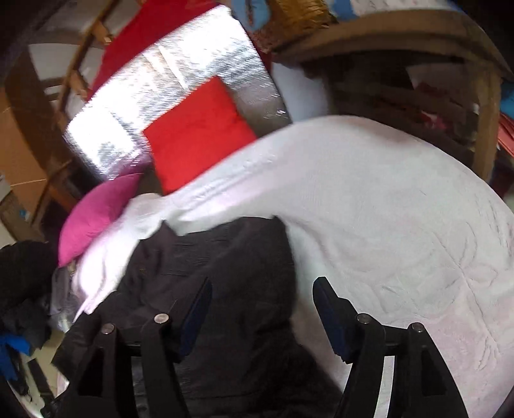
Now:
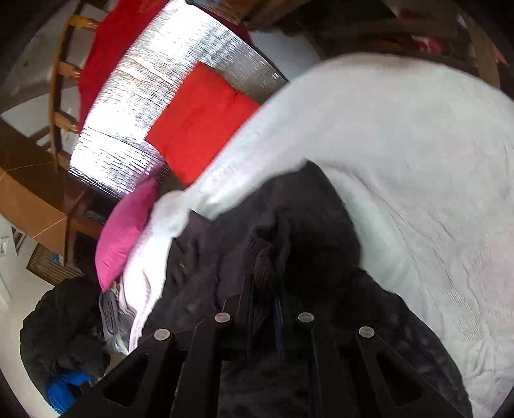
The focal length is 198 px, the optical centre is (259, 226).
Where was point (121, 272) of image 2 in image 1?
[82, 254]
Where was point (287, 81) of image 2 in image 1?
[289, 121]
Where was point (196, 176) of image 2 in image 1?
[177, 187]
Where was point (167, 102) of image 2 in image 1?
[174, 104]
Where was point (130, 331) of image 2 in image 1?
[75, 313]
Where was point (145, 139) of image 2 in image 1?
[143, 132]
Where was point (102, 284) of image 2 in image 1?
[61, 259]
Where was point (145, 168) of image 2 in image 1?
[133, 159]
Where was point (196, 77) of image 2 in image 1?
[208, 89]
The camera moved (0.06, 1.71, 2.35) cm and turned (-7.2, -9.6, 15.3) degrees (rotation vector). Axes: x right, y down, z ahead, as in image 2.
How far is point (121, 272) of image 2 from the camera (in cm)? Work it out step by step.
Match in image 1: (82, 254)
Lens distortion: too large to triangulate
Estimated depth ≈ 63.7 cm
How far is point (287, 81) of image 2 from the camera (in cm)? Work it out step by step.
Match in image 1: (289, 121)
Lens distortion: too large to triangulate
Estimated depth ≈ 70.4 cm
